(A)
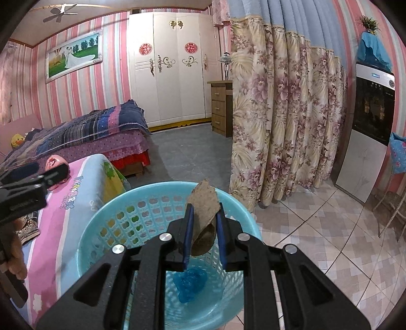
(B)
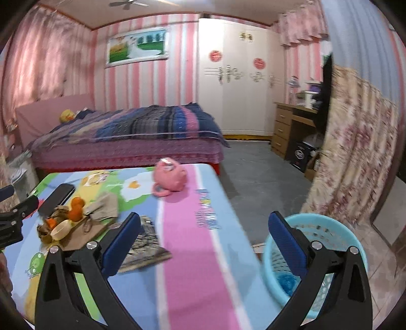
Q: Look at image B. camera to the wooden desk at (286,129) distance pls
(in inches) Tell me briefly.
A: The depth is 69in.
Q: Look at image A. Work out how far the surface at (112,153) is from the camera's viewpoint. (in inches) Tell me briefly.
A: That's 40in.
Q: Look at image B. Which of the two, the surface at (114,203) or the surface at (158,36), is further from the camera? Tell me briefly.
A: the surface at (158,36)
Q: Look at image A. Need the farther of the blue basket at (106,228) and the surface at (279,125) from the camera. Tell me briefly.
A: It would be the surface at (279,125).
